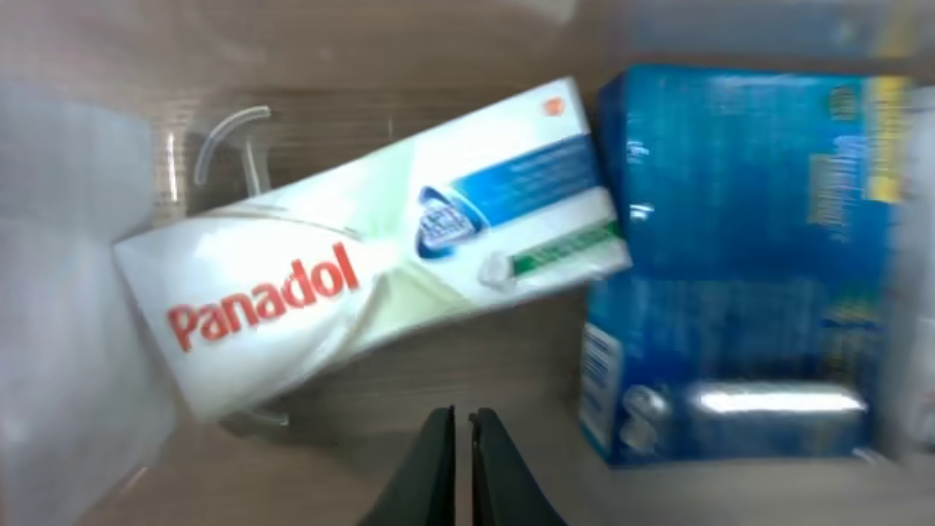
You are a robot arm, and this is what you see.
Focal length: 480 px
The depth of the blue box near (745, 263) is 129 millimeters.
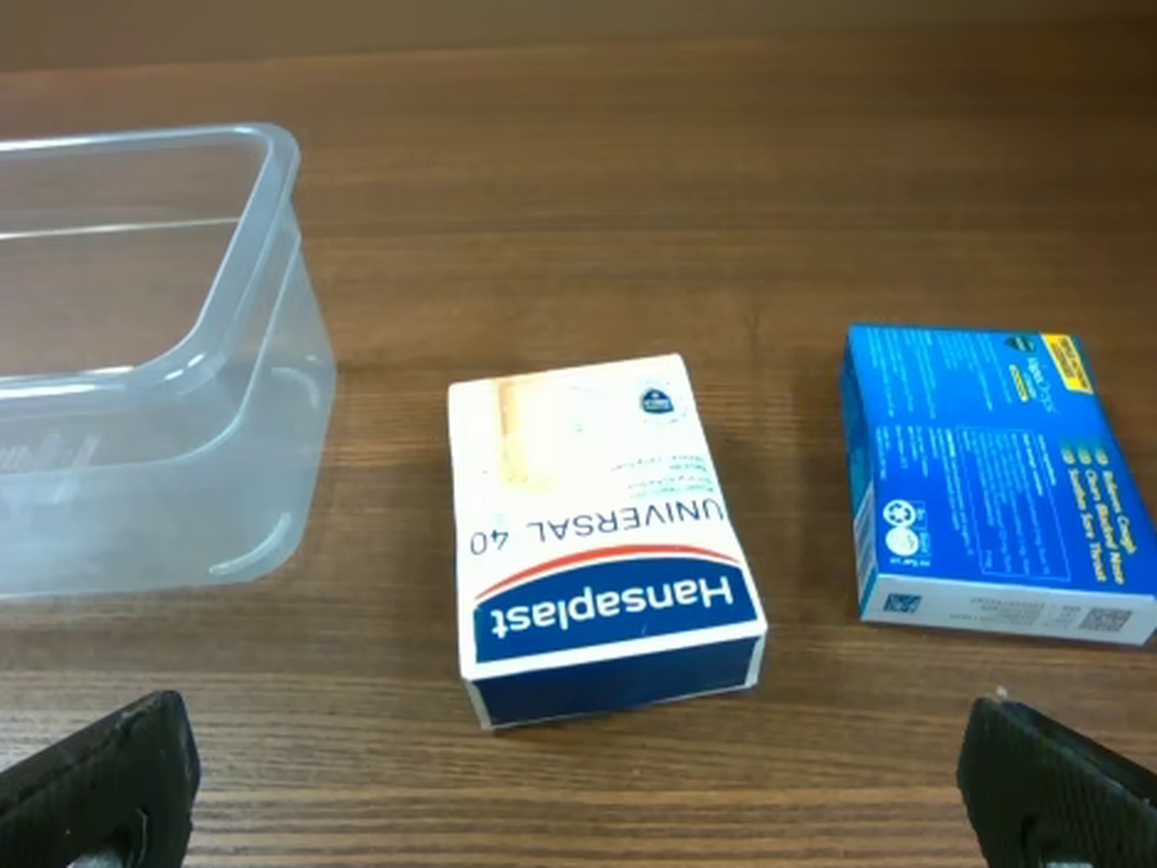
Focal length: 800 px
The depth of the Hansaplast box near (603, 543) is 220 millimeters.
